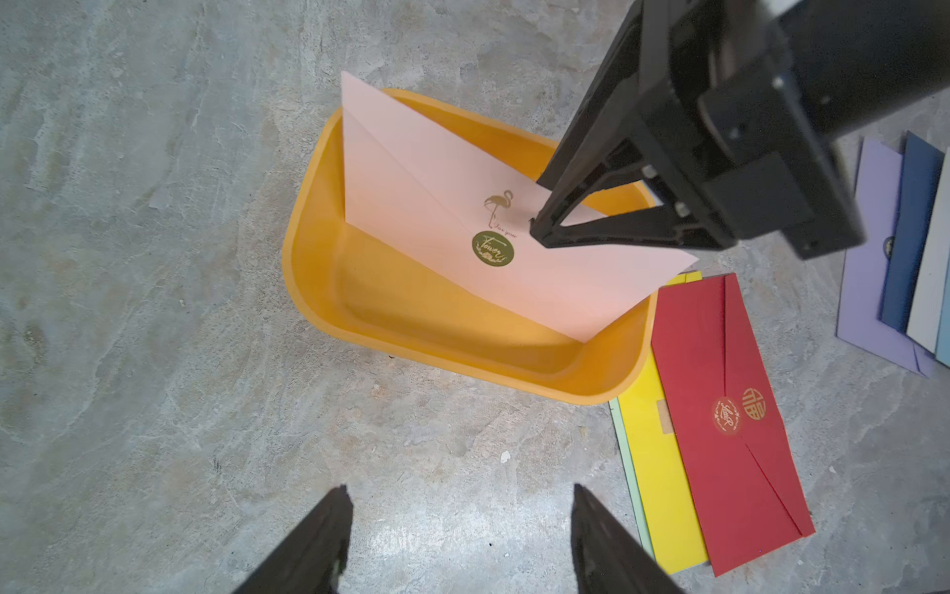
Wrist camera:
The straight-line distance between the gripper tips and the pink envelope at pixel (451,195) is 16.7 cm.
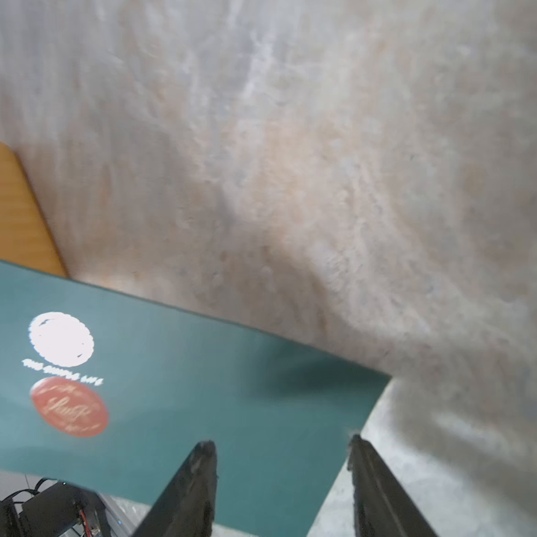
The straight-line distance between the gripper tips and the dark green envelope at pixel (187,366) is 5.7 cm.
